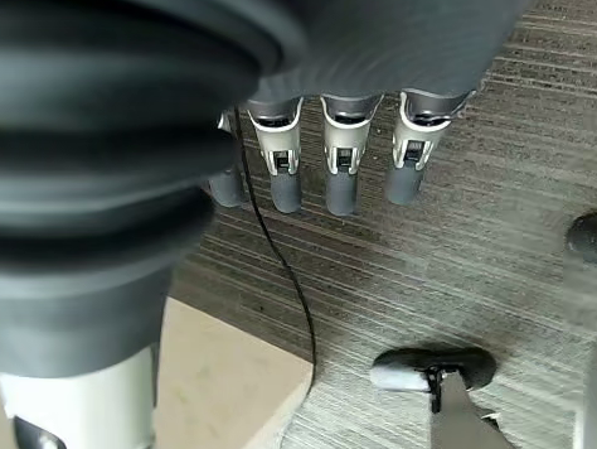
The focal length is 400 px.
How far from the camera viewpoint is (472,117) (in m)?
0.563

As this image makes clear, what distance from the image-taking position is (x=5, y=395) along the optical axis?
0.198 feet

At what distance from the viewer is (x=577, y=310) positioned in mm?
549

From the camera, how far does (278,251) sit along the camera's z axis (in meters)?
0.739

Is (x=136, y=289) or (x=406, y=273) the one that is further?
(x=406, y=273)

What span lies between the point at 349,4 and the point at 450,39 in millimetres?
29

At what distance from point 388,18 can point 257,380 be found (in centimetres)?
65.5

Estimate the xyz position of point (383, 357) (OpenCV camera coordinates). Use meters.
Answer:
(0.150, 0.236, 0.686)

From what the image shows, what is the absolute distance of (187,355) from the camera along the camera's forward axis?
2.178 ft

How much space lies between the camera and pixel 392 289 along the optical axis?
2.164ft

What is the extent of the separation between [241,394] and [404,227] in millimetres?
371

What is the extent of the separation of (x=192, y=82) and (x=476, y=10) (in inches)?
2.37

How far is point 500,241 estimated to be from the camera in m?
0.576

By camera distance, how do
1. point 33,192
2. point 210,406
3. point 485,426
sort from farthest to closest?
point 210,406, point 485,426, point 33,192

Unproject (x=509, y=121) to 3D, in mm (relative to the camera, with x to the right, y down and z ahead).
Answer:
(284, -137, 545)

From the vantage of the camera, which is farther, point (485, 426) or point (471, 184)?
point (471, 184)

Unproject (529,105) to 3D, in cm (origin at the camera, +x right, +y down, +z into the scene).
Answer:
(30.4, -15.5, 53.3)

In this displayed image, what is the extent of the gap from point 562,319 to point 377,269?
0.274 m

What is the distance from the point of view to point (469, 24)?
0.086m

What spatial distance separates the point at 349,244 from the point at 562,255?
307mm

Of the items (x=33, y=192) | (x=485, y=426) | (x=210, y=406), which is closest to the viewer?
(x=33, y=192)

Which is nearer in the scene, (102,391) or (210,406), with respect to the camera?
(102,391)

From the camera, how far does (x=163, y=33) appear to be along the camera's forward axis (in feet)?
0.168
